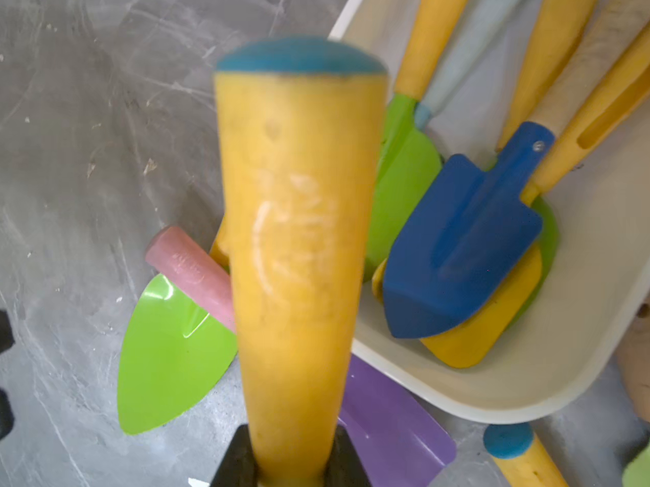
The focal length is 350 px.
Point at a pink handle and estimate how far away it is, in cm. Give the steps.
Pixel: (173, 252)
Endpoints: (186, 294), (214, 261)
Span in the image = √((214 - 186)² + (294 - 261)²) = 43 px
Physical span ≈ 2.4 cm
Distance = focal length × physical span / span in the image = 350 × 2.4 / 43 = 19.5 cm
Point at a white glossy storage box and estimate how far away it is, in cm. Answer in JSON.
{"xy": [623, 203], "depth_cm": 16.9}
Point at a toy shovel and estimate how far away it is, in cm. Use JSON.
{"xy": [469, 231], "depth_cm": 18.5}
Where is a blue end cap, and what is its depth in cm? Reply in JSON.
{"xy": [507, 440], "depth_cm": 17.7}
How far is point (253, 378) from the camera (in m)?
0.07
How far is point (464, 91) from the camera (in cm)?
21.2
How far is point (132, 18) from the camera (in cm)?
24.4
